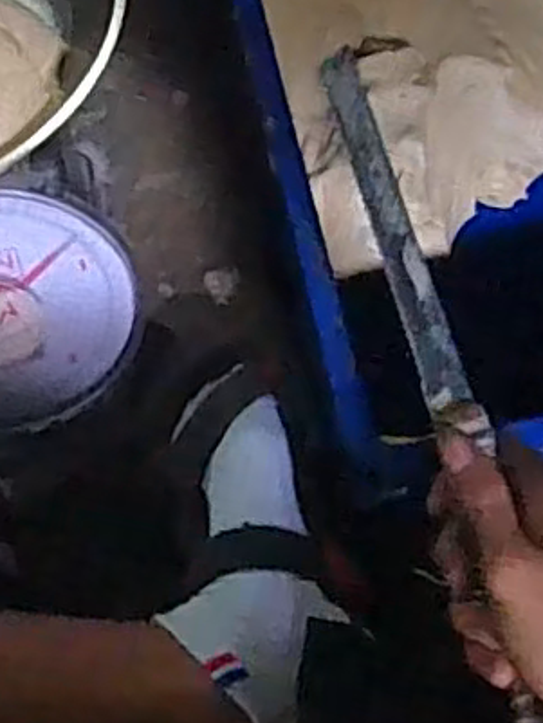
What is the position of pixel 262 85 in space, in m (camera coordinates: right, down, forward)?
(-0.005, -0.165, 0.592)

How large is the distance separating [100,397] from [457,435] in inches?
12.42

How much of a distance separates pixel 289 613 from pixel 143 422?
171 mm

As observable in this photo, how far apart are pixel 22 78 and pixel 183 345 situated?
0.892 ft

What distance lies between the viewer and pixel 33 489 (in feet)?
2.23

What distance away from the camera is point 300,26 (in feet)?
2.31

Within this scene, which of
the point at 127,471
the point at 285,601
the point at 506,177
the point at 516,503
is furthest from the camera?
the point at 506,177

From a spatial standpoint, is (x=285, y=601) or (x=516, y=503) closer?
(x=516, y=503)

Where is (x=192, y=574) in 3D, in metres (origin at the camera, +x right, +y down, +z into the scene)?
(-0.048, 0.127, 0.621)

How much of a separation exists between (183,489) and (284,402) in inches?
3.35

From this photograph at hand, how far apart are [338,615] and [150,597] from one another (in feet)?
0.37

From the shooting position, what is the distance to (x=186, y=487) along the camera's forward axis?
65.6 centimetres

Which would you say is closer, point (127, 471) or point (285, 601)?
point (285, 601)

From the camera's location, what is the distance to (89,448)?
0.69 metres

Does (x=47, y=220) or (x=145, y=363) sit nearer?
(x=47, y=220)

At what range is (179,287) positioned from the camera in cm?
75.2

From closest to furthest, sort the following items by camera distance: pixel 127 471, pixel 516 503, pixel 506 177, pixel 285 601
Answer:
pixel 516 503, pixel 285 601, pixel 127 471, pixel 506 177

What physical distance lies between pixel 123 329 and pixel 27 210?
109 millimetres

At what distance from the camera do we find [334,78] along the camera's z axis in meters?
0.48

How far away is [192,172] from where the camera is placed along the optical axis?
2.600 ft

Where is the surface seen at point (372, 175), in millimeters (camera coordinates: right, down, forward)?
(47, -88, 471)

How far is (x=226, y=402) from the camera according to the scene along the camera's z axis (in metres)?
0.67

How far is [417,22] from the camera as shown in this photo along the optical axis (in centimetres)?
72.2
